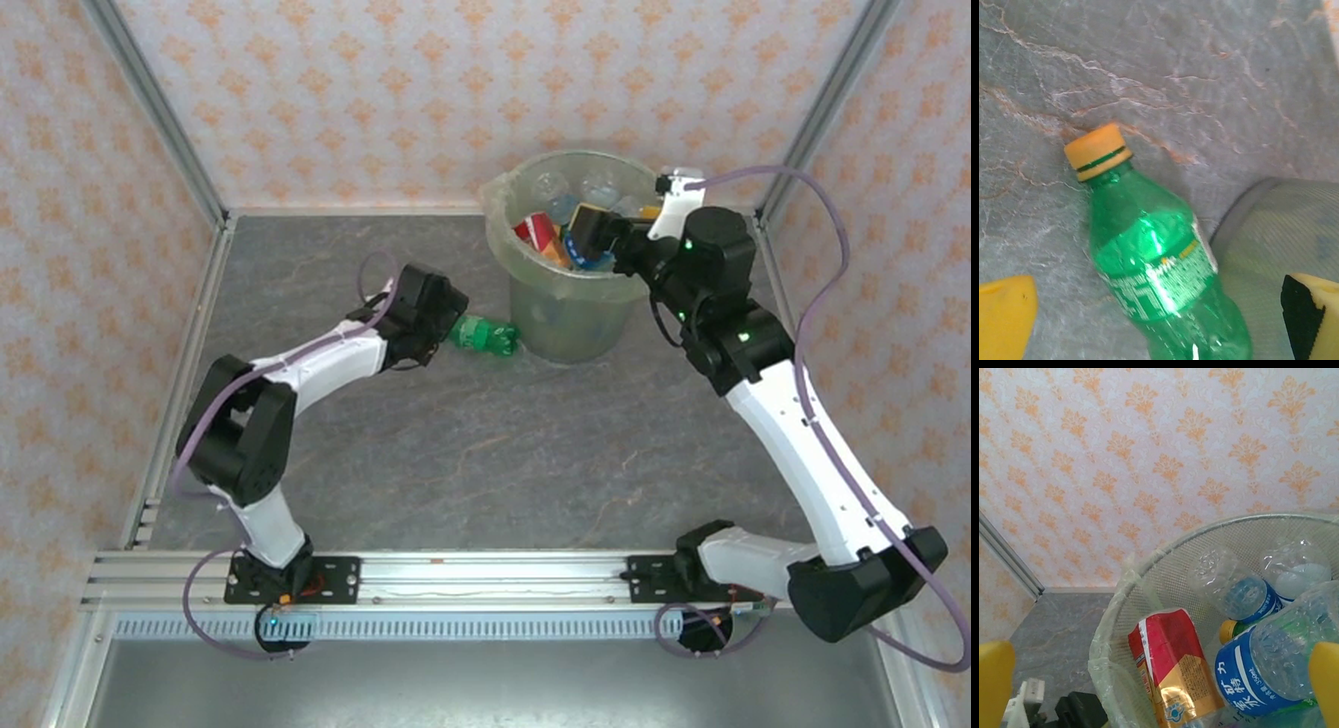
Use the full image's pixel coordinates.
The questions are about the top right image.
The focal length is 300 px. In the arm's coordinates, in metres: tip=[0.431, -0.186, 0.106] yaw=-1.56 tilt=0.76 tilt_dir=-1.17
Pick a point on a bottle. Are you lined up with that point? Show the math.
Bottle: at (1157, 262)
Where the gripper would land if lowered vertically: (1050, 224)
Gap right in the picture ≈ 0.028 m
Gap up in the picture ≈ -0.012 m
Picture right, in the arm's axes = (cos(yaw), sin(yaw)) = (cos(-1.56), sin(-1.56)) = (0.011, -1.000)
Picture up, in the arm's axes = (-sin(yaw), cos(yaw)) = (1.000, 0.011)
Move = gap right · picture right + gap up · picture up = 0.028 · (0.011, -1.000) + (-0.012) · (1.000, 0.011) = (-0.012, -0.028) m
Target = tip + move = (0.431, -0.186) + (-0.012, -0.028) = (0.419, -0.214) m
Length of the move = √((-0.012)² + (-0.028)²) = 0.030 m
Lined up (within 0.02 m)? 0.030 ≥ 0.02, so no
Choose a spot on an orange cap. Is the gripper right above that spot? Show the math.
Orange cap: at (1095, 152)
Where the gripper would land if lowered vertically: (1050, 224)
Gap right in the picture ≈ 0.013 m
Gap up in the picture ≈ 0.040 m
Picture right, in the arm's axes = (cos(yaw), sin(yaw)) = (cos(-1.56), sin(-1.56)) = (0.011, -1.000)
Picture up, in the arm's axes = (-sin(yaw), cos(yaw)) = (1.000, 0.011)
Move = gap right · picture right + gap up · picture up = 0.013 · (0.011, -1.000) + 0.040 · (1.000, 0.011) = (0.040, -0.013) m
Target = tip + move = (0.431, -0.186) + (0.040, -0.013) = (0.471, -0.199) m
Length of the move = √(0.040² + (-0.013)²) = 0.042 m
Lined up (within 0.02 m)? 0.042 ≥ 0.02, so no
